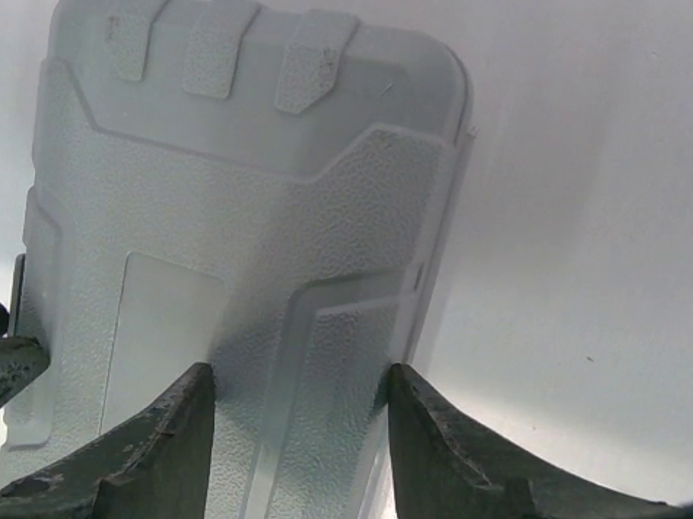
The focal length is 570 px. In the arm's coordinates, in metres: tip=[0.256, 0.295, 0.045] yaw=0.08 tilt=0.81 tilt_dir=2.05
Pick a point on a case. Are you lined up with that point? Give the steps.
Case: at (244, 161)
Where the gripper would land if lowered vertically: (302, 374)
Gap right in the image ≈ -0.011 m
Gap up in the image ≈ 0.053 m
Image right, in the arm's axes = (cos(yaw), sin(yaw)) = (cos(0.08), sin(0.08)) = (0.997, 0.080)
Image up, in the arm's axes = (-sin(yaw), cos(yaw)) = (-0.080, 0.997)
Move = gap right · image right + gap up · image up = -0.011 · (0.997, 0.080) + 0.053 · (-0.080, 0.997) = (-0.015, 0.052) m
New position = tip + move = (0.256, 0.295) + (-0.015, 0.052) = (0.241, 0.347) m
Distance to move = √((-0.015)² + 0.052²) = 0.054 m
Lined up (within 0.02 m)? 0.054 ≥ 0.02, so no
